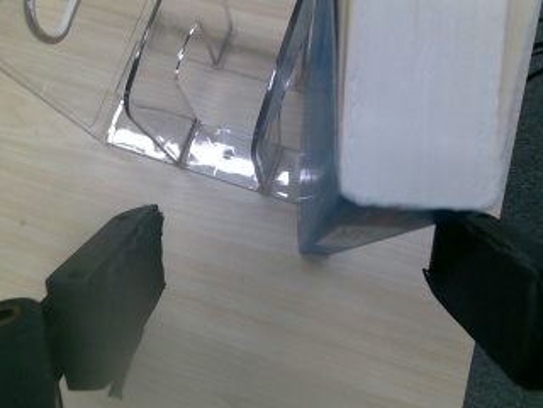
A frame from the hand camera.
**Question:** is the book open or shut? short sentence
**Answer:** The book is shut.

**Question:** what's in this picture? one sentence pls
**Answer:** A thick blue-covered book next to a clear plastic rack on a light wood-grain table, with two black gripper fingers in the foreground.

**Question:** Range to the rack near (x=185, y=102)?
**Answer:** About 11.7 in.

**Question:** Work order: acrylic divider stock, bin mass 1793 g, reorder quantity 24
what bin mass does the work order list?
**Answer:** 1793 g

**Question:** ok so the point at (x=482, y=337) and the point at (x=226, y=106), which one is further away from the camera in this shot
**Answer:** The point at (x=226, y=106).

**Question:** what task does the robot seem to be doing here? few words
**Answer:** Handling a book by a clear rack

